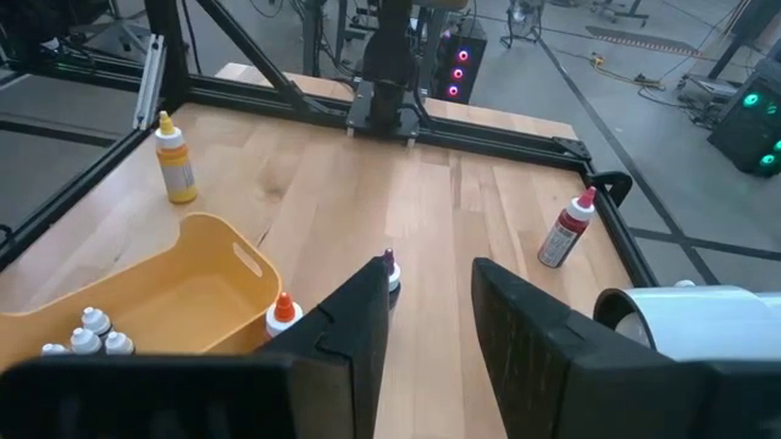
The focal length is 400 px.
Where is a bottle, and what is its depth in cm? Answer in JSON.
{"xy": [576, 215], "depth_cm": 47.3}
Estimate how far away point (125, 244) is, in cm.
43.9
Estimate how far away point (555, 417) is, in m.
0.061
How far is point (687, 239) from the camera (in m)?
2.075
